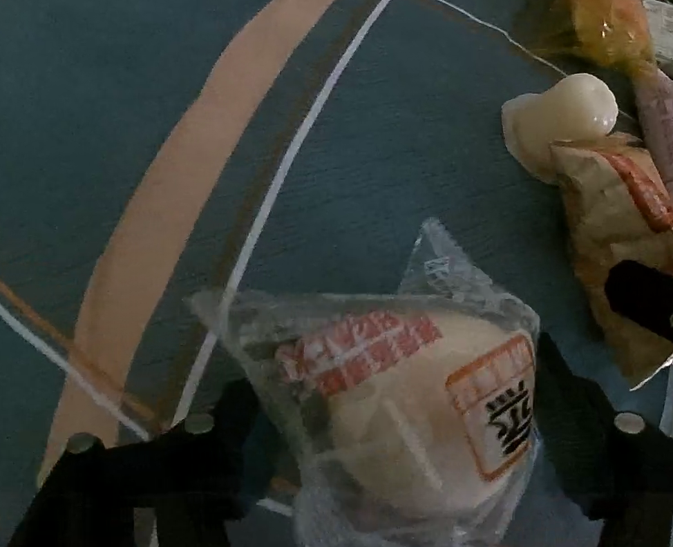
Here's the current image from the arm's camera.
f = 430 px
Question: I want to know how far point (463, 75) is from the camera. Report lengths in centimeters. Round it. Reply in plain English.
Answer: Along the camera's viewing axis, point (463, 75) is 15 cm out.

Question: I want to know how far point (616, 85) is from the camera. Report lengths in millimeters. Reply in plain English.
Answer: Looking through the camera, point (616, 85) is about 166 mm away.

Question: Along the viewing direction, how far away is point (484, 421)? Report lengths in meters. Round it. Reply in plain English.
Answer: Measured from the camera, point (484, 421) is 0.08 m away.

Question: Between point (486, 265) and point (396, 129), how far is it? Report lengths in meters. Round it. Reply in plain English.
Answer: Going straight from point (396, 129) to point (486, 265) covers 0.06 m.

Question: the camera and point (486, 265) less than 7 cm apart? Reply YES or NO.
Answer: NO

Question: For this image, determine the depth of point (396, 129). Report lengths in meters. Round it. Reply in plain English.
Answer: Point (396, 129) appears at a camera distance of 0.14 m.

